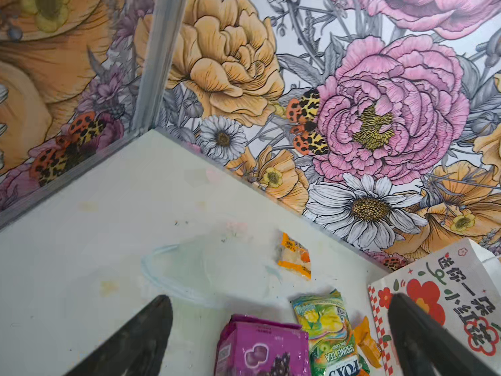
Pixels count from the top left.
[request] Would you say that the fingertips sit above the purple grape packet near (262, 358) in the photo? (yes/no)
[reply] Yes
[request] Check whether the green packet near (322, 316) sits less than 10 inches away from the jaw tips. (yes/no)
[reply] No
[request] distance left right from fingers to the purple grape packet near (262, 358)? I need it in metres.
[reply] Left by 0.025 metres
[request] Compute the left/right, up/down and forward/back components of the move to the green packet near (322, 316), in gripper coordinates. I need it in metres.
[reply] Right by 0.083 metres, down by 0.338 metres and forward by 0.224 metres
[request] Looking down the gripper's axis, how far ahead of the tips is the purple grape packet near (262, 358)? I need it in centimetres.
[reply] 11.4 centimetres
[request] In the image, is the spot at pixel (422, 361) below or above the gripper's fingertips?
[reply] Below
